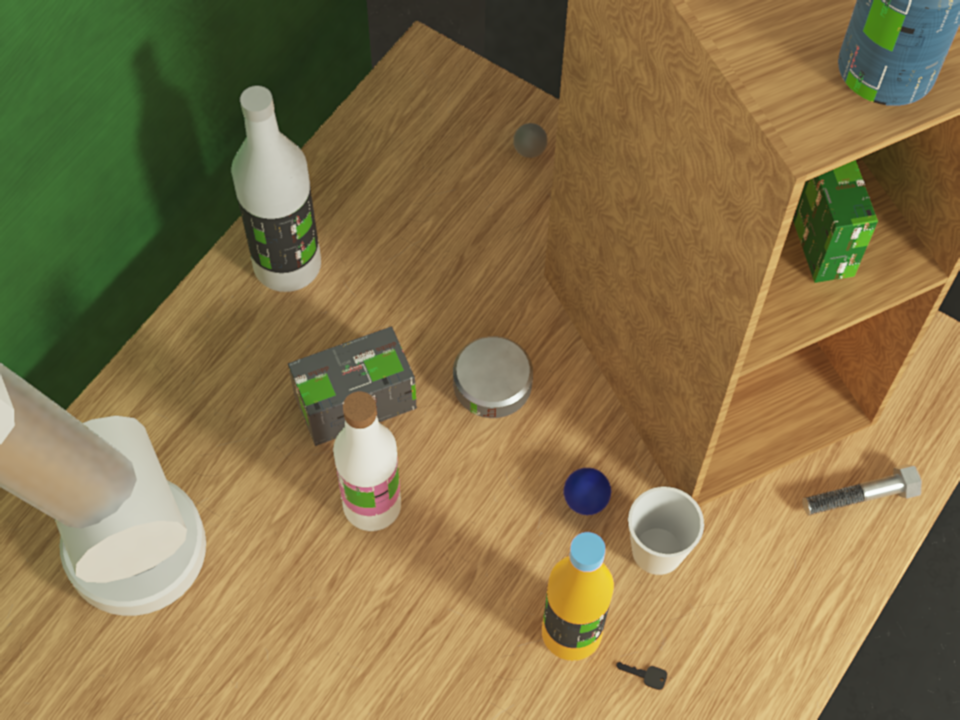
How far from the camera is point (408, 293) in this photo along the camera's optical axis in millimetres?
1770

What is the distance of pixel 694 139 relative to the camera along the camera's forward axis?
124.3 cm

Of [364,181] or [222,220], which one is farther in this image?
[222,220]

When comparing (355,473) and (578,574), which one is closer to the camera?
(578,574)

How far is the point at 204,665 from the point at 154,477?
21.1cm

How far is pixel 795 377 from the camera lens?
1717mm

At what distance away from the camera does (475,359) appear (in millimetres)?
1693

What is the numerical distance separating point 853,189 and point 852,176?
1.3 centimetres

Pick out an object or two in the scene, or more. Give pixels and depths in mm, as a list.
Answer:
- box (349, 374): 1639 mm
- ball (530, 140): 1823 mm

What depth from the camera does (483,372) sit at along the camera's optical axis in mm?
1686

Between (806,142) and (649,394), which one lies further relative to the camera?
(649,394)

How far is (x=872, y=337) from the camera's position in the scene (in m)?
1.609

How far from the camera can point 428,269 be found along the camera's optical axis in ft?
5.855

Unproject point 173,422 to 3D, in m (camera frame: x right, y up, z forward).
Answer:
(-0.324, -0.066, 1.695)

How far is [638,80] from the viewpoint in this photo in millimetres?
1299

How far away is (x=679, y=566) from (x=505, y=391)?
254 mm

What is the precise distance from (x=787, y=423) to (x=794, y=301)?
1.011 ft

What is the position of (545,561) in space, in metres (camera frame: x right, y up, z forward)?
(0.067, -0.205, 1.627)
